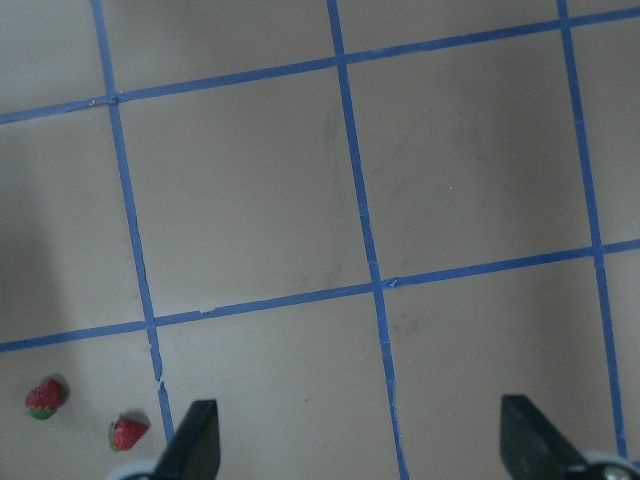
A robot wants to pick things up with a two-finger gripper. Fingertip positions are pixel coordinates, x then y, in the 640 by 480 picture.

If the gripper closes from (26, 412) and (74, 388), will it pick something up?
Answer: Yes

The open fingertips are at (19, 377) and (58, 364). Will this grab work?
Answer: No

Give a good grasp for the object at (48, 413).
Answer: [[24, 416], [75, 383]]

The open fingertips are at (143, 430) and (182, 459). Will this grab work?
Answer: No

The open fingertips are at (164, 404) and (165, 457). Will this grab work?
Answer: No

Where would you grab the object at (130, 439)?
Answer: [[110, 413], [147, 445]]

